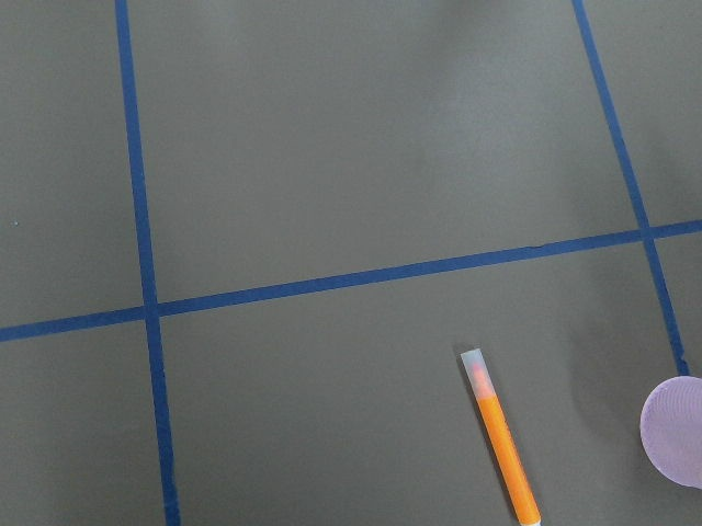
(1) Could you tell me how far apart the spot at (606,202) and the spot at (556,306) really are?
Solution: 101 millimetres
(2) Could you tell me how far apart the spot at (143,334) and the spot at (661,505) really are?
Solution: 414 millimetres
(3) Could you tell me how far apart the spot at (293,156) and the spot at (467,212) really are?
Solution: 149 millimetres
